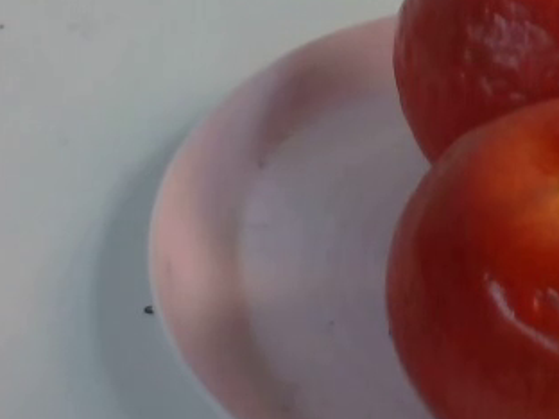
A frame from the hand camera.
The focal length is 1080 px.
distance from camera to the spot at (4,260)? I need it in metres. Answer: The camera is 0.309 meters from the spot at (4,260).
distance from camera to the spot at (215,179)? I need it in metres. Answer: The camera is 0.306 meters from the spot at (215,179).
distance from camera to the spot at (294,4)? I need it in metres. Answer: The camera is 0.388 meters from the spot at (294,4).
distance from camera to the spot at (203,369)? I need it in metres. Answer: The camera is 0.256 meters from the spot at (203,369).
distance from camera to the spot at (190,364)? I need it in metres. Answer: The camera is 0.253 meters from the spot at (190,364).
